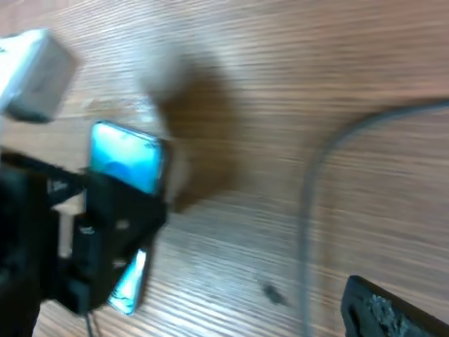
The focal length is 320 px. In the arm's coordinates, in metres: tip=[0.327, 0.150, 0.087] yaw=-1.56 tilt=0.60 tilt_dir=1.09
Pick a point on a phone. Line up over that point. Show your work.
Phone: at (127, 151)
Where the gripper would land: (282, 213)
Gap right in the image ~ -0.110 m
Gap up in the image ~ 0.029 m
Image right, in the arm's axes = (cos(yaw), sin(yaw)) = (cos(-1.56), sin(-1.56)) = (0.011, -1.000)
Image up, in the arm's axes = (-sin(yaw), cos(yaw)) = (1.000, 0.011)
Move = gap right * image right + gap up * image up = -0.110 * (0.011, -1.000) + 0.029 * (1.000, 0.011) = (0.028, 0.110) m
Target = tip + move = (0.327, 0.150) + (0.028, 0.110) = (0.355, 0.260) m
Length of the move = sqrt(0.028**2 + 0.110**2) = 0.114 m
Already lined up (within 0.02 m)? 0.114 >= 0.02, so no
